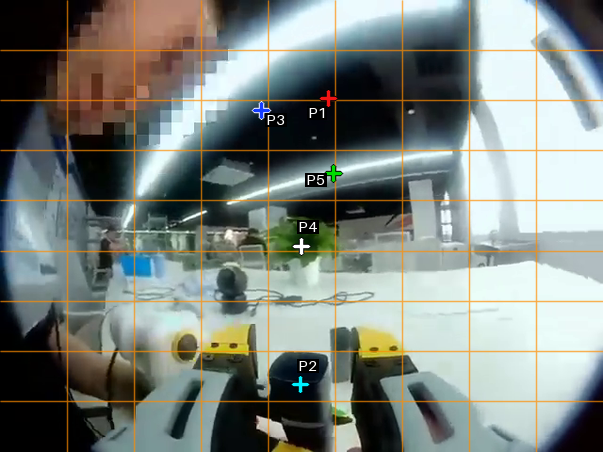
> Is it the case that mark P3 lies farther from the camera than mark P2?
Yep.
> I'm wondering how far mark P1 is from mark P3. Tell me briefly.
Mark P1 lies at a distance from mark P3 of about 95 centimeters.
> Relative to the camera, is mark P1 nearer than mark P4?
Nope.
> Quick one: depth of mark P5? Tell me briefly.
Seen from the camera, mark P5 lies at a depth of 429 centimeters.
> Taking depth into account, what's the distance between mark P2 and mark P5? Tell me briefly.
Between mark P2 and mark P5, the distance is 448 centimeters.
